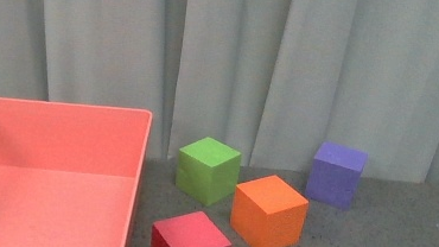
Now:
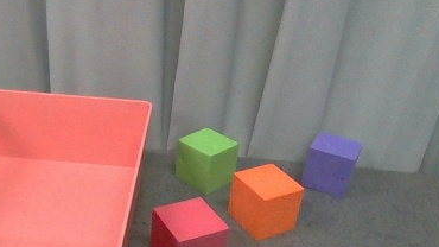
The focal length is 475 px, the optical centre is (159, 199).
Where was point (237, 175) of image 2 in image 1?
[240, 187]
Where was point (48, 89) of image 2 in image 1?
[46, 97]
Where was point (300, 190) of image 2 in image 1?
[304, 203]
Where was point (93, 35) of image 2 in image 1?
[92, 41]
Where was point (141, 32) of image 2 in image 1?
[142, 39]
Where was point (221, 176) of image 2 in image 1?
[222, 187]
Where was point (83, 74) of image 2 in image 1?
[82, 81]
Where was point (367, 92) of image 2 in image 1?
[372, 100]
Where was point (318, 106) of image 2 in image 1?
[322, 115]
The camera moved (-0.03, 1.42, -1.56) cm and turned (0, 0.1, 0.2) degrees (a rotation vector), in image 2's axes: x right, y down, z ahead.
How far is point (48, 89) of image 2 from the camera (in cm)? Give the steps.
Match in image 1: (46, 97)
Lens distortion: small
With the camera's turn undone = (46, 97) rotated by (0, -0.1, -0.2) degrees = (45, 97)
Shift in y = 97 - 89 = 8 px, too small to triangulate
Estimated depth: about 72.5 cm
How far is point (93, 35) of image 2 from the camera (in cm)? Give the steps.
Match in image 1: (92, 41)
Lens distortion: small
With the camera's turn undone = (92, 41) rotated by (0, -0.1, -0.2) degrees = (91, 41)
Shift in y = 41 - 35 = 6 px, too small to triangulate
Estimated depth: about 65.6 cm
